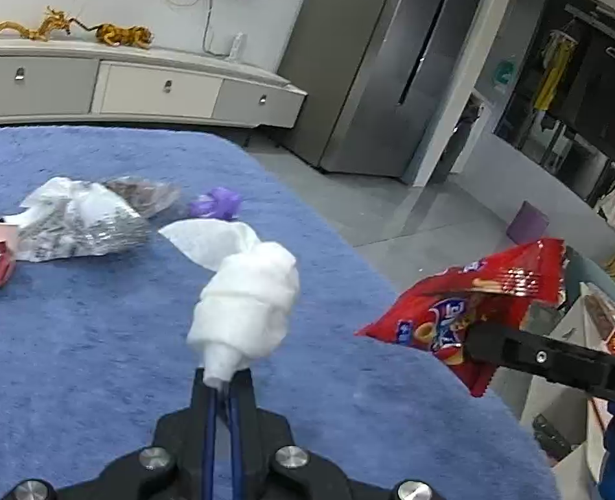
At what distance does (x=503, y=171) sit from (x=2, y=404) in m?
4.240

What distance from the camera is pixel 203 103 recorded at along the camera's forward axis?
1.724m

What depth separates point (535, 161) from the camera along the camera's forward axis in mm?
3484

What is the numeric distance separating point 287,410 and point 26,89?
146.1 cm

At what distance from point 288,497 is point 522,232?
371.4cm

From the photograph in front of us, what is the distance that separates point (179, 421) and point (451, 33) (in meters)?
2.733

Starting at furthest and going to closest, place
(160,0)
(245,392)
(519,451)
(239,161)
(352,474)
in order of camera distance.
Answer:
(160,0) > (239,161) > (519,451) > (352,474) > (245,392)

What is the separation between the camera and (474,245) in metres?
2.485

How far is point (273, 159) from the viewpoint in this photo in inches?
82.40

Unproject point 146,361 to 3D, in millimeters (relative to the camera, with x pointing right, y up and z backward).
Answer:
(-89, -63, -204)

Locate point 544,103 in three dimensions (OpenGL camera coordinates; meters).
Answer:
(2.240, 1.328, -3.002)

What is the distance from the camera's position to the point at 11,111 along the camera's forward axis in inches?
42.47

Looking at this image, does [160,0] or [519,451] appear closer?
[519,451]

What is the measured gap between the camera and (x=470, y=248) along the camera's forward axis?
2.362 meters

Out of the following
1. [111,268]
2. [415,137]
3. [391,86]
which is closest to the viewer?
[111,268]

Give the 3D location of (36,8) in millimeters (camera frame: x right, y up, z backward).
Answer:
(-999, 1003, -1093)

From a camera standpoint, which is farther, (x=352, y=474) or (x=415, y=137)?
(x=415, y=137)

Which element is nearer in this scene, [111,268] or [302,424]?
[302,424]

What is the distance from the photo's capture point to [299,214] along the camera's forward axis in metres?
0.442

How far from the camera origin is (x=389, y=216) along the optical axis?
83.29 inches

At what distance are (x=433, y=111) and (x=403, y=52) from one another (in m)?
0.727

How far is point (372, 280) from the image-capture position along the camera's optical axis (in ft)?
1.290
